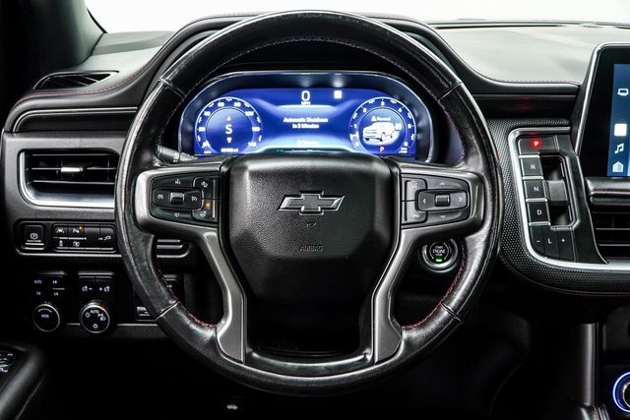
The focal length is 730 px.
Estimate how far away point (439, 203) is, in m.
0.739
